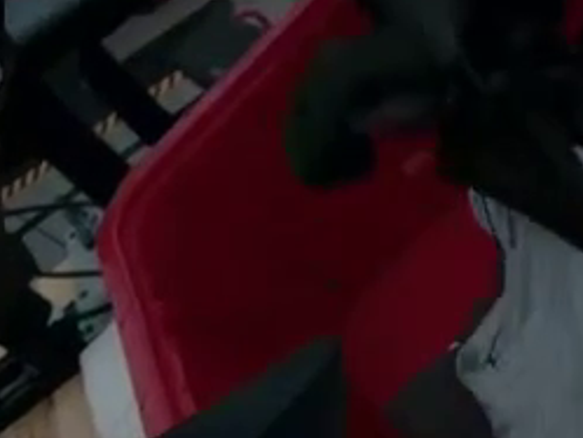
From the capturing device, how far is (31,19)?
1042mm

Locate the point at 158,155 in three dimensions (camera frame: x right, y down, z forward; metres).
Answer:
(-0.081, -0.040, 0.513)

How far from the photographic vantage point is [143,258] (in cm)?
47.7

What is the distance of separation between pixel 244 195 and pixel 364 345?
0.141 metres

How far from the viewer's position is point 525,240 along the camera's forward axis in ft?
1.044

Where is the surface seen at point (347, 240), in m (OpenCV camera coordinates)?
(0.043, 0.016, 0.564)

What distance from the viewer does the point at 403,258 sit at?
22.89 inches

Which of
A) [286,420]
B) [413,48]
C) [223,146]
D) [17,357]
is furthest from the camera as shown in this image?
[17,357]

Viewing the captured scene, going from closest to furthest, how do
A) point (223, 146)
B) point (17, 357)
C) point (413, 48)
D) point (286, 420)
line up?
point (286, 420)
point (413, 48)
point (223, 146)
point (17, 357)

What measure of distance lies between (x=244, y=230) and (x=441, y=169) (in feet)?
0.815

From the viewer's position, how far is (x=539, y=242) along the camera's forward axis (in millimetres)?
312

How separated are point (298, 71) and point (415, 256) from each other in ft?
0.564

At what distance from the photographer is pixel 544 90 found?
0.287 m

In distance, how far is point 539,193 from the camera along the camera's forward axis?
0.277 metres

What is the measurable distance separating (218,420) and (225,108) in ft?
1.399

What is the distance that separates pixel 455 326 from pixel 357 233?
101 mm

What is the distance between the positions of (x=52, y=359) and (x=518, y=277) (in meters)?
0.541

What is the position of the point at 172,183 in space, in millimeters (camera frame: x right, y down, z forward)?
(-72, -22, 507)

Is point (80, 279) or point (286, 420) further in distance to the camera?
point (80, 279)

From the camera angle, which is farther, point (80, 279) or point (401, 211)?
point (80, 279)

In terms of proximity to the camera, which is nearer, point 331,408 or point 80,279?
point 331,408

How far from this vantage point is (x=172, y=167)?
506 millimetres

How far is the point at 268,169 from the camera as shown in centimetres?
52.0
